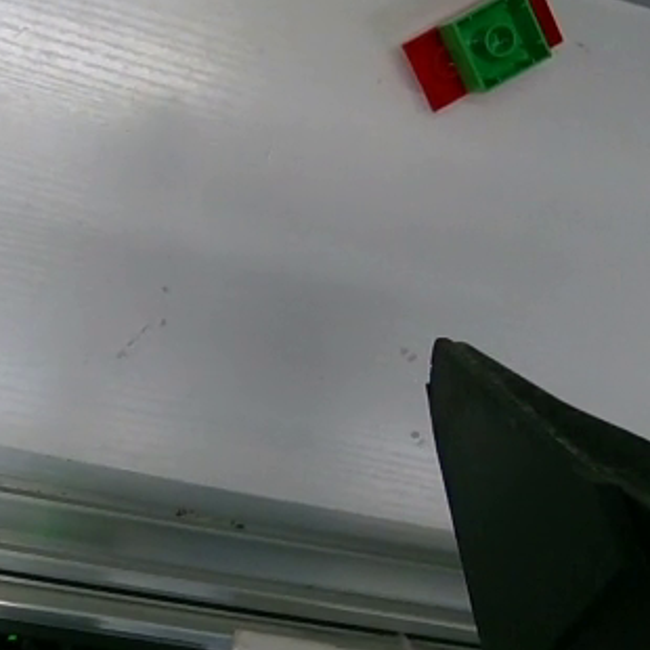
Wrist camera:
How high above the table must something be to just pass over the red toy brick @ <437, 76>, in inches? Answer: 0.9
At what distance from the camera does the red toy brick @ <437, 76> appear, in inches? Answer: 13.7
